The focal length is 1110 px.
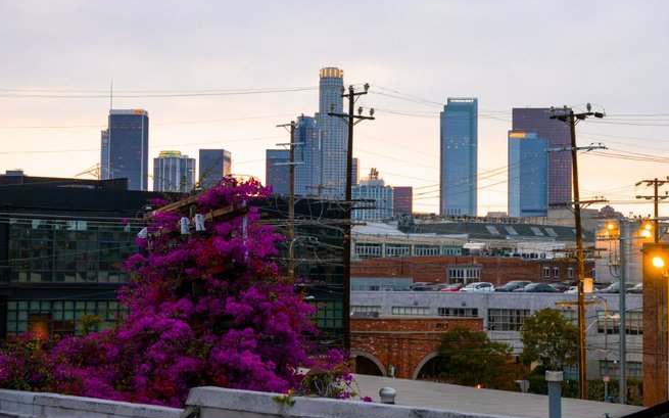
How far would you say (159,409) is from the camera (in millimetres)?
14212

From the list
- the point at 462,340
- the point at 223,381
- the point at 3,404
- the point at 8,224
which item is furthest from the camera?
the point at 462,340

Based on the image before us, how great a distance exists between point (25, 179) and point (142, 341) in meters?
53.2

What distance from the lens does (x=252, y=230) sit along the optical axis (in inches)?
957

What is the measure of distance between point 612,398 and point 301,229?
917 inches

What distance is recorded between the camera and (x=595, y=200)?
146 ft

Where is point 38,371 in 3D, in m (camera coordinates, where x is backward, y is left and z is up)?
(-21.19, 5.47, -3.01)

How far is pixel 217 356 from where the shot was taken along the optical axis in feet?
72.6

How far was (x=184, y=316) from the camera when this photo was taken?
2298 centimetres

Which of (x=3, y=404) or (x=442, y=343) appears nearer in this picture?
(x=3, y=404)

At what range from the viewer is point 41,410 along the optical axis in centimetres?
1677

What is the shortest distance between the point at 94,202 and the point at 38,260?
434 centimetres

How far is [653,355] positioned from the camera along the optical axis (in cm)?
6573

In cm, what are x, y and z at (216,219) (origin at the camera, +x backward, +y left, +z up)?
(-2348, 245, -21)

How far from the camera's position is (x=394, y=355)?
3085 inches

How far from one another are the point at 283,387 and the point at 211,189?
4.48 meters

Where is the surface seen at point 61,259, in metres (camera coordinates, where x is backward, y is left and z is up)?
(-59.97, 14.27, -2.63)

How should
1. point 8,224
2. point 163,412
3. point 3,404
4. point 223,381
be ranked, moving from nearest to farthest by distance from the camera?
point 163,412 < point 3,404 < point 223,381 < point 8,224

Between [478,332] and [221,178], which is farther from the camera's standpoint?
[478,332]

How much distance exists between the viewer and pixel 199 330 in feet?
75.8

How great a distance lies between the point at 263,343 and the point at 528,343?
184ft

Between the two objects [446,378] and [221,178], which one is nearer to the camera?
[221,178]

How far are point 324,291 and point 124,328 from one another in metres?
44.3
